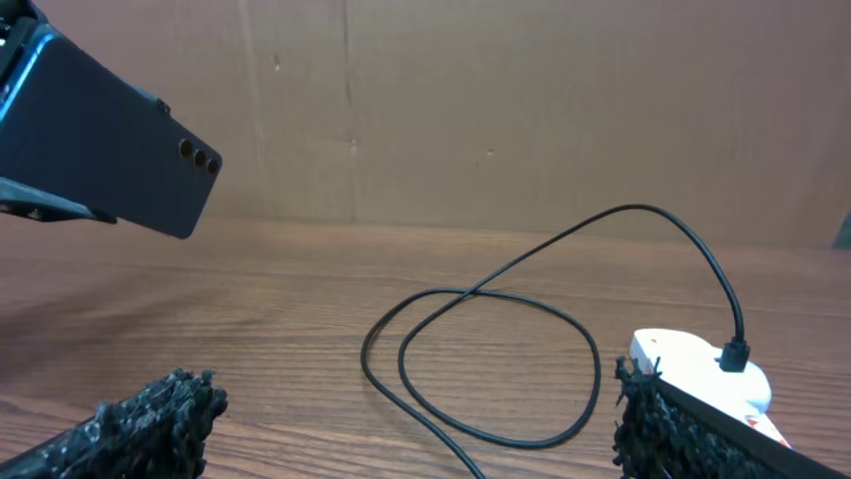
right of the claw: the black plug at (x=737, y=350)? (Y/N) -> Y
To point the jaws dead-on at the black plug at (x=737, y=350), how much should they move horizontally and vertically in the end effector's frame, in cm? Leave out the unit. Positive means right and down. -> 20.1, 10.8
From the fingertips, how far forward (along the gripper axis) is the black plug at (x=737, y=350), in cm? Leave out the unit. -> 14.9
